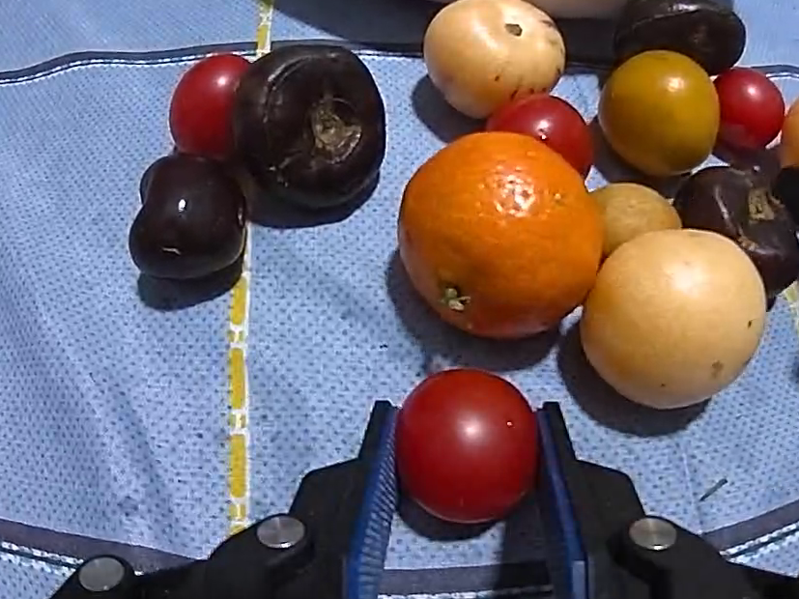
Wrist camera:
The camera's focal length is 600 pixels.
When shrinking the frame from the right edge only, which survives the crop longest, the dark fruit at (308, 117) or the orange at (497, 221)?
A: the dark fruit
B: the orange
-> A
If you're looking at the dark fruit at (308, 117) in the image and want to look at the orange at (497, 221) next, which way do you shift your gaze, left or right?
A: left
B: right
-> B
